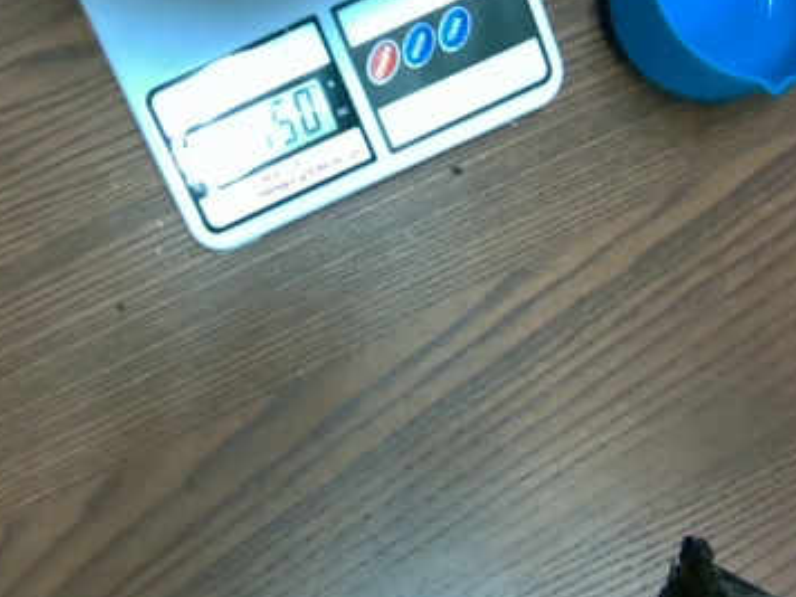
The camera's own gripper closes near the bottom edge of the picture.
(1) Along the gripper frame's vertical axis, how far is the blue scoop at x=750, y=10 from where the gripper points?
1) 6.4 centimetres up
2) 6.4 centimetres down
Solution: 1)
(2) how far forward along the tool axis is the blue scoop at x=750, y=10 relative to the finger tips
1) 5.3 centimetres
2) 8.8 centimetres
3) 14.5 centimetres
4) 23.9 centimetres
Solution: 4)
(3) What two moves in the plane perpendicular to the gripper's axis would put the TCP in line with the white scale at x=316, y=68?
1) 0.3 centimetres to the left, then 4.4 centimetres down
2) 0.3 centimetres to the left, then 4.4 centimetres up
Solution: 2)
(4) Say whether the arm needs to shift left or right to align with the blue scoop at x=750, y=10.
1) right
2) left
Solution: 1)
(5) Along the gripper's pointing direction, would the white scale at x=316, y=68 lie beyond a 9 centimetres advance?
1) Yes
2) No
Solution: 1)
